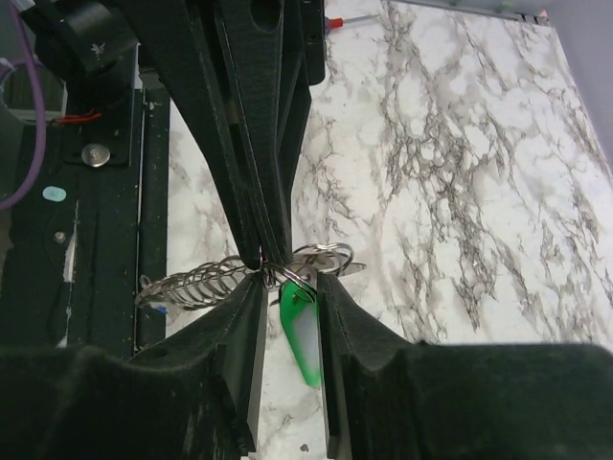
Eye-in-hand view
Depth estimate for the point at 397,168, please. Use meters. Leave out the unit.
0.530
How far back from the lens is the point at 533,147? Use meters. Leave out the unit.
0.609
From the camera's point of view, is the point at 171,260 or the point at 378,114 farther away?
point at 378,114
